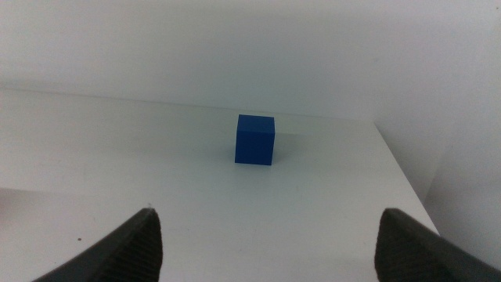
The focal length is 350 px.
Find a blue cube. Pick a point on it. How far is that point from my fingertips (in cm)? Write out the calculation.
Where the fingertips would meet: pixel (267, 238), depth: about 11.9 cm
Blue cube: pixel (256, 126), depth: about 47.5 cm
Ahead = object depth - fingertip depth = 47.5 - 11.9 = 35.6 cm
Right of the fingertips: about 0.8 cm
Down from the fingertips: about -5.4 cm
Total distance = sqrt(ahead^2 + right^2 + down^2) = sqrt(35.6^2 + 0.8^2 + (-5.4)^2) = 36.0 cm
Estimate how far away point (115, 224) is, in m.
0.365
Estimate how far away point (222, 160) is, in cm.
49.2
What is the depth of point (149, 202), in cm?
40.1
